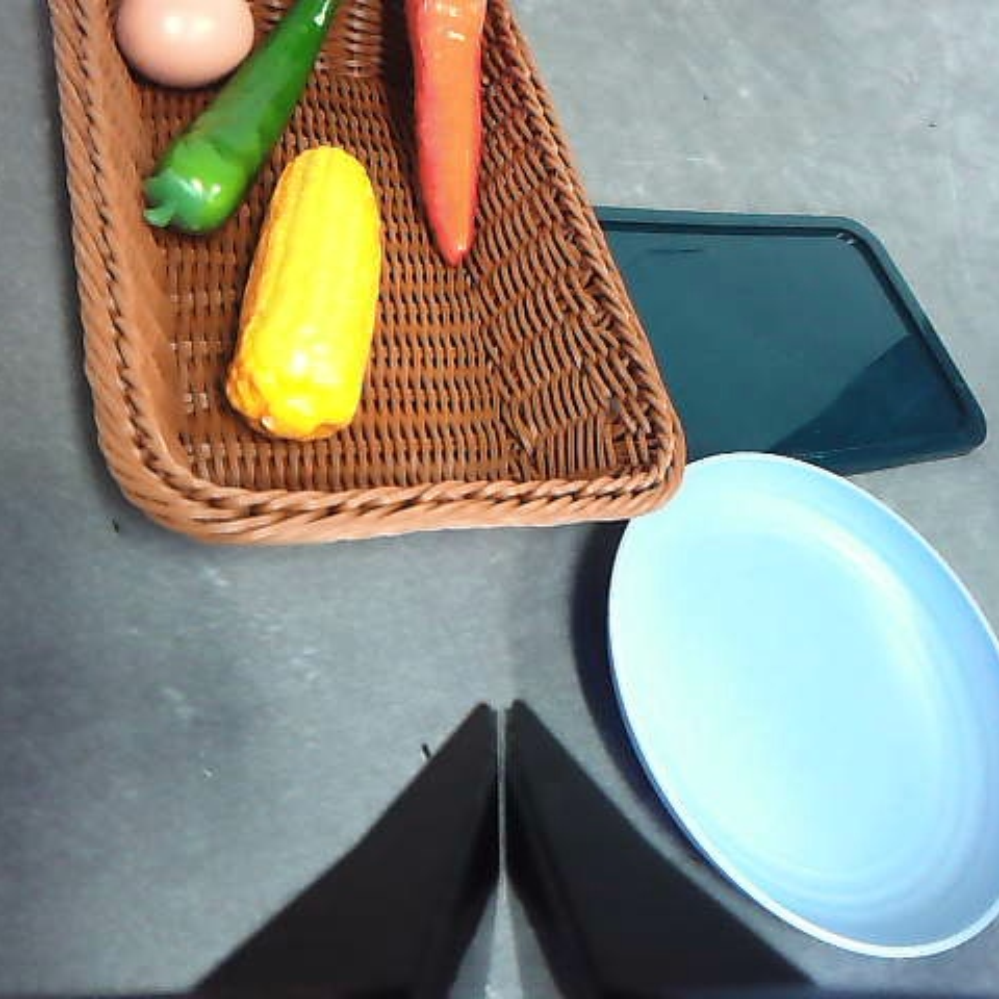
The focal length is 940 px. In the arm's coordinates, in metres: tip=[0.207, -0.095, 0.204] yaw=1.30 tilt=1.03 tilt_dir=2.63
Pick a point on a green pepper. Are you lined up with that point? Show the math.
Green pepper: pixel (202, 177)
Where the gripper would land if lowered straight down: (260, 981)
Error right in the picture: about -0.069 m
Error up in the picture: about 0.251 m
Picture right, in the arm's axes = (cos(yaw), sin(yaw)) = (cos(1.30), sin(1.30)) = (0.267, 0.964)
Picture up, in the arm's axes = (-sin(yaw), cos(yaw)) = (-0.964, 0.267)
Move = error right * picture right + error up * picture up = -0.069 * (0.267, 0.964) + 0.251 * (-0.964, 0.267) = (-0.260, 0.001) m
New position = tip + move = (0.207, -0.095) + (-0.260, 0.001) = (-0.053, -0.094) m
Distance to move = sqrt((-0.260)^2 + 0.001^2) = 0.260 m
Lined up (within 0.02 m)? 0.260 >= 0.02, so no
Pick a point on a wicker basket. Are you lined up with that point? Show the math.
Wicker basket: pixel (517, 406)
Where the gripper would land if lowered straight down: (260, 981)
Error right in the picture: about 0.068 m
Error up in the picture: about 0.212 m
Picture right, in the arm's axes = (cos(yaw), sin(yaw)) = (cos(1.30), sin(1.30)) = (0.267, 0.964)
Picture up, in the arm's axes = (-sin(yaw), cos(yaw)) = (-0.964, 0.267)
Move = error right * picture right + error up * picture up = 0.068 * (0.267, 0.964) + 0.212 * (-0.964, 0.267) = (-0.186, 0.122) m
New position = tip + move = (0.207, -0.095) + (-0.186, 0.122) = (0.021, 0.027) m
Distance to move = sqrt((-0.186)^2 + 0.122^2) = 0.222 m
Lined up (within 0.02 m)? 0.222 >= 0.02, so no
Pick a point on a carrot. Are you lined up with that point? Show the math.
Carrot: pixel (442, 36)
Where the gripper would land if lowered straight down: (260, 981)
Error right in the picture: about 0.010 m
Error up in the picture: about 0.359 m
Picture right, in the arm's axes = (cos(yaw), sin(yaw)) = (cos(1.30), sin(1.30)) = (0.267, 0.964)
Picture up, in the arm's axes = (-sin(yaw), cos(yaw)) = (-0.964, 0.267)
Move = error right * picture right + error up * picture up = 0.010 * (0.267, 0.964) + 0.359 * (-0.964, 0.267) = (-0.343, 0.105) m
New position = tip + move = (0.207, -0.095) + (-0.343, 0.105) = (-0.136, 0.010) m
Distance to move = sqrt((-0.343)^2 + 0.105^2) = 0.359 m
Lined up (within 0.02 m)? 0.359 >= 0.02, so no
